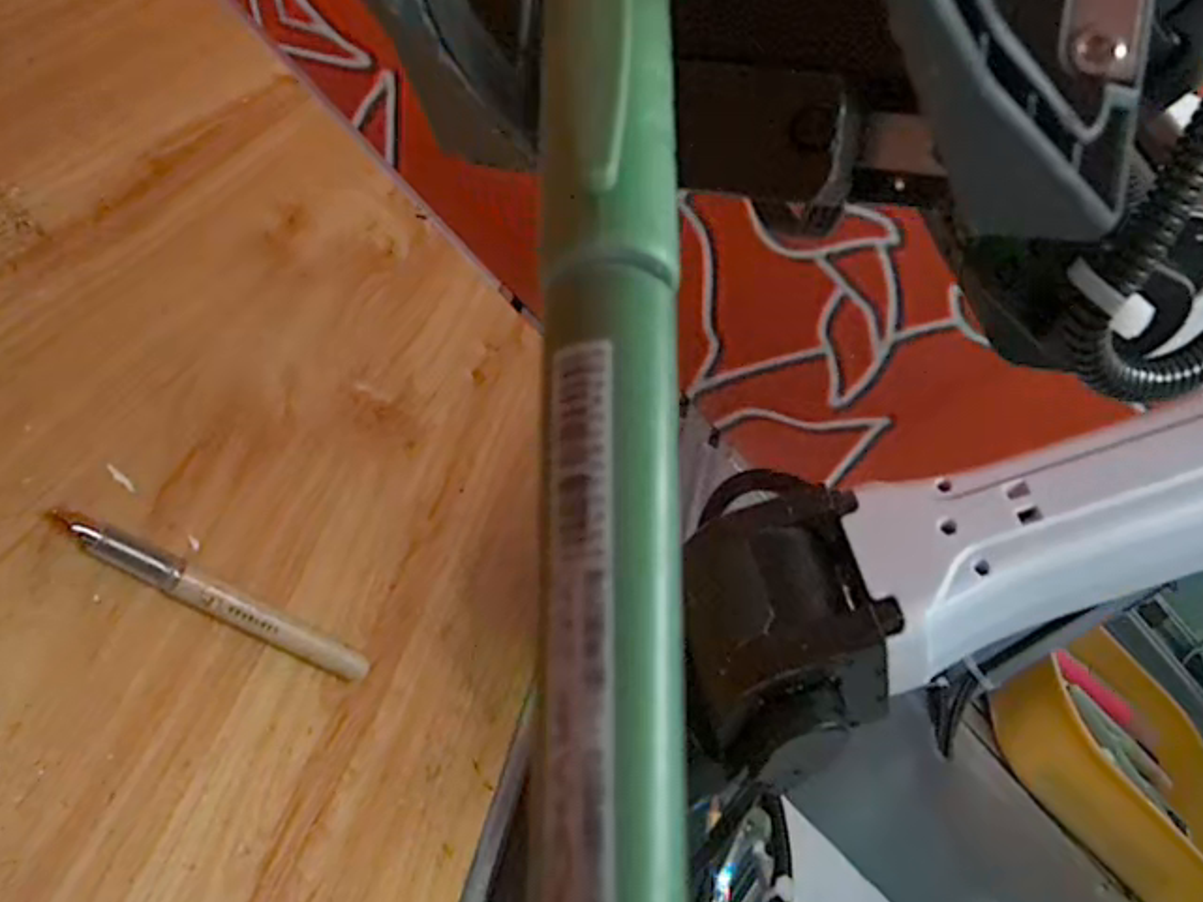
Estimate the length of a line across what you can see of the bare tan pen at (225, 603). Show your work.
True size ≈ 12.1 cm
Edge pixels: (55, 518), (364, 673)
Size in pixels = √((364 − 55)² + (673 − 518)²) = 346 px
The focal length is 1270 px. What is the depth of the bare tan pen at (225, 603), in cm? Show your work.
Depth = focal length × true size / size in pixels = 1270 × 12.1 / 346 = 44.4 cm
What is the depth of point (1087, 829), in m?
0.870
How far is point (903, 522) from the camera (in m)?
0.479
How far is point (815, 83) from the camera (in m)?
0.204
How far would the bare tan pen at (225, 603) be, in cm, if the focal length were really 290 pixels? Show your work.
Depth = focal length × true size / size in pixels = 290 × 12.1 / 346 = 10.1 cm
